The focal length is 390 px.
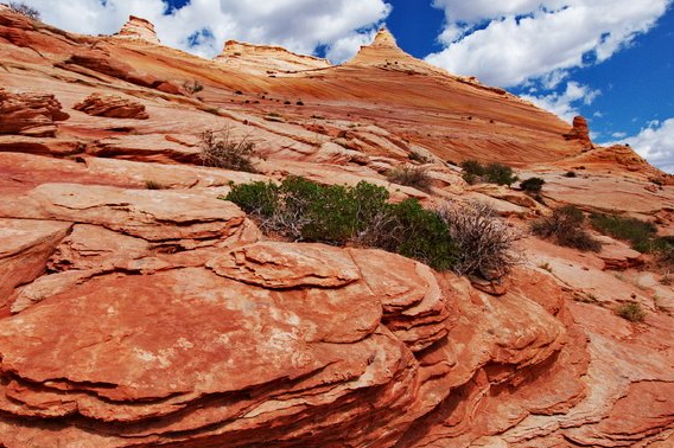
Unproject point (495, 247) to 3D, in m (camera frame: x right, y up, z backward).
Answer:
(2.63, -0.40, -6.85)

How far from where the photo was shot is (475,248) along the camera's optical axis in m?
6.84

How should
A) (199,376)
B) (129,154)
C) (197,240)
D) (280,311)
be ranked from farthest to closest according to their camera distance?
(129,154)
(197,240)
(280,311)
(199,376)

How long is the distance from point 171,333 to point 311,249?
86.7 inches

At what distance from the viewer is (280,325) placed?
3.90 m

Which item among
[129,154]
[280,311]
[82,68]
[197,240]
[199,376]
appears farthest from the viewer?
[82,68]

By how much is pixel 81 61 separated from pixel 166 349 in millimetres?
22558

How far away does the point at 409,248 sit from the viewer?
6598 millimetres

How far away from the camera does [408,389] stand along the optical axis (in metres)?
4.28

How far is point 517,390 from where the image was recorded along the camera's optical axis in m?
5.74

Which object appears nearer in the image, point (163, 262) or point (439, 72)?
point (163, 262)

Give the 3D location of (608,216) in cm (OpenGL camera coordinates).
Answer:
(1546, 42, -2397)

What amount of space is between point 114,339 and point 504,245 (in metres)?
6.00

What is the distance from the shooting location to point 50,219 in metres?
4.91

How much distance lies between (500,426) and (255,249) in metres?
3.80

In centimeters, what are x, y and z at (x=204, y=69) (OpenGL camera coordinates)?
(-1536, 1776, -4460)

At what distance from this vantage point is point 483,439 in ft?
15.9

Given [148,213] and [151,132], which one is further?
[151,132]

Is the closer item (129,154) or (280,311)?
(280,311)

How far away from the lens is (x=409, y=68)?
2938 inches

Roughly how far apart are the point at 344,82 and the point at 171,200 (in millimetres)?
56940

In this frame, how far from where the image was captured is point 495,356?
534 centimetres

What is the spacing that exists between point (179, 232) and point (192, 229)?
18cm
